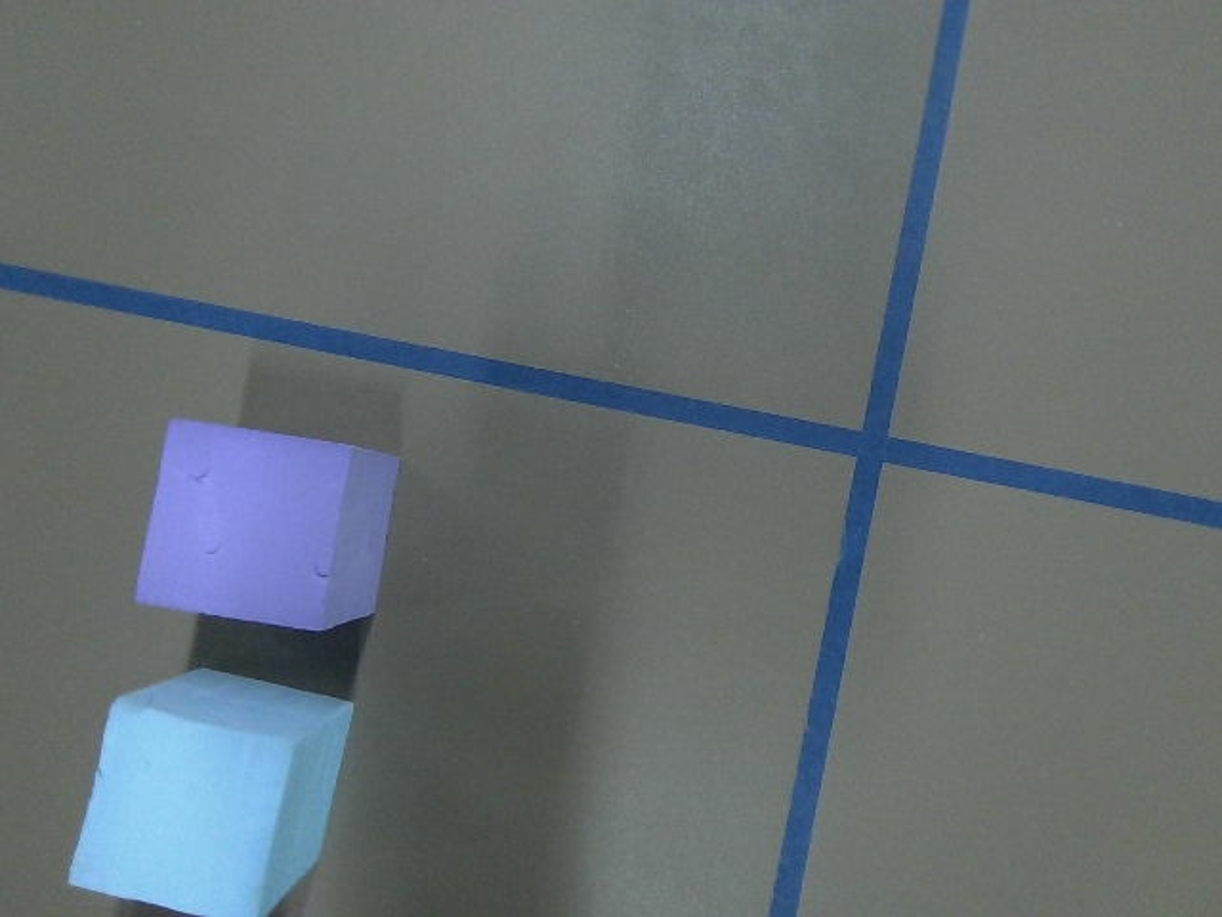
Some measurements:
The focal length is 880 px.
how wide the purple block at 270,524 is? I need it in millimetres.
81 millimetres

